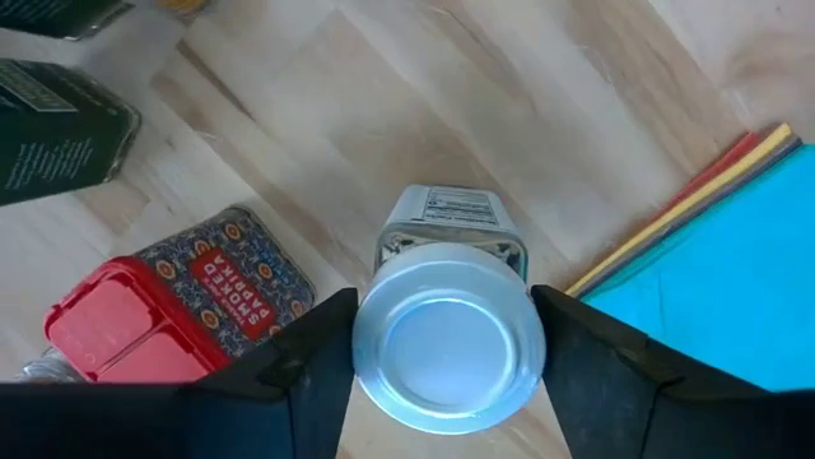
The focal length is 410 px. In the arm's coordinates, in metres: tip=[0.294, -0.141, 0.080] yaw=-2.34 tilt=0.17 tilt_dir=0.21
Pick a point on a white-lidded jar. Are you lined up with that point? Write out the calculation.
White-lidded jar: at (448, 329)
Going straight down, the gripper lands at: (448, 305)
Error right in the picture ≈ 0.002 m
Error up in the picture ≈ 0.006 m (as if seen from straight overhead; perspective puts the point's pixel below the landing spot)
Picture right, in the arm's axes = (cos(yaw), sin(yaw)) = (cos(-2.34), sin(-2.34)) = (-0.696, -0.718)
Picture up, in the arm's axes = (-sin(yaw), cos(yaw)) = (0.718, -0.696)
Move = error right × picture right + error up × picture up = 0.002 × (-0.696, -0.718) + 0.006 × (0.718, -0.696) = (0.003, -0.006) m
New position = tip + move = (0.294, -0.141) + (0.003, -0.006) = (0.297, -0.147) m
Distance to move = √(0.003² + (-0.006)²) = 0.007 m
Lined up (within 0.02 m)? 0.007 < 0.02, so yes
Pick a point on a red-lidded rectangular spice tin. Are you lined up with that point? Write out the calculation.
Red-lidded rectangular spice tin: at (180, 305)
Going straight down, the gripper lands at: (448, 305)
Error right in the picture ≈ -0.088 m
Error up in the picture ≈ -0.010 m
Picture right, in the arm's axes = (cos(yaw), sin(yaw)) = (cos(-2.34), sin(-2.34)) = (-0.696, -0.718)
Picture up, in the arm's axes = (-sin(yaw), cos(yaw)) = (0.718, -0.696)
Move = error right × picture right + error up × picture up = -0.088 × (-0.696, -0.718) + (-0.010) × (0.718, -0.696) = (0.054, 0.070) m
New position = tip + move = (0.294, -0.141) + (0.054, 0.070) = (0.348, -0.071) m
Distance to move = √(0.054² + 0.070²) = 0.088 m
Lined up (within 0.02 m)? 0.088 ≥ 0.02, so no
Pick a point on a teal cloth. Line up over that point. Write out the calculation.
Teal cloth: at (715, 292)
Going straight down, the gripper lands at: (448, 305)
Error right in the picture ≈ 0.110 m
Error up in the picture ≈ -0.023 m (as if seen from straight overhead; perspective puts the point's pixel above the landing spot)
Picture right, in the arm's axes = (cos(yaw), sin(yaw)) = (cos(-2.34), sin(-2.34)) = (-0.696, -0.718)
Picture up, in the arm's axes = (-sin(yaw), cos(yaw)) = (0.718, -0.696)
Move = error right × picture right + error up × picture up = 0.110 × (-0.696, -0.718) + (-0.023) × (0.718, -0.696) = (-0.093, -0.063) m
New position = tip + move = (0.294, -0.141) + (-0.093, -0.063) = (0.201, -0.204) m
Distance to move = √((-0.093)² + (-0.063)²) = 0.112 m
Lined up before the move (within 0.02 m)? 0.112 ≥ 0.02, so no
